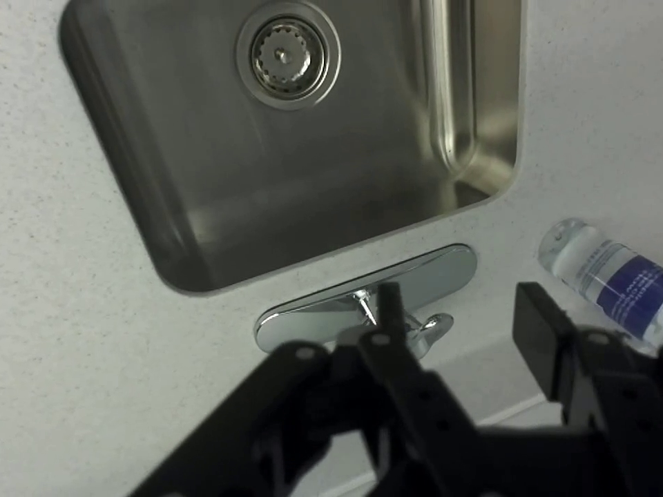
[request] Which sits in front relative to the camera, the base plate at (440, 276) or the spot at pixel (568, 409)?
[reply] The spot at pixel (568, 409)
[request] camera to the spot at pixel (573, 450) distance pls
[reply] ~8.9 cm
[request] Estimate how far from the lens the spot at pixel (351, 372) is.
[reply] ~12.1 cm
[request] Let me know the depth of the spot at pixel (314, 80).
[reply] ~58.8 cm
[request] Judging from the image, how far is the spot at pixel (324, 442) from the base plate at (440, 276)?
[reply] ~45.6 cm
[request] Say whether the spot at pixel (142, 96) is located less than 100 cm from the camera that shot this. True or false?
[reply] True
